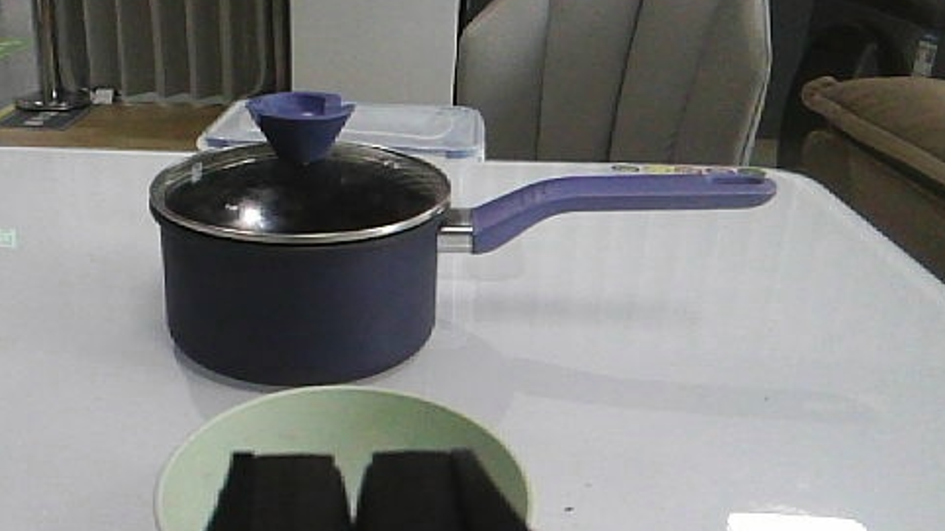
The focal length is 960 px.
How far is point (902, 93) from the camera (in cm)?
158.9
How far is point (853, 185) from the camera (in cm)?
164.9
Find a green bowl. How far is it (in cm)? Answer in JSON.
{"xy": [348, 424], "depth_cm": 41.6}
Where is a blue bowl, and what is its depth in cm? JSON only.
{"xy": [298, 122], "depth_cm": 52.9}
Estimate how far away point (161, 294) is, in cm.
64.1
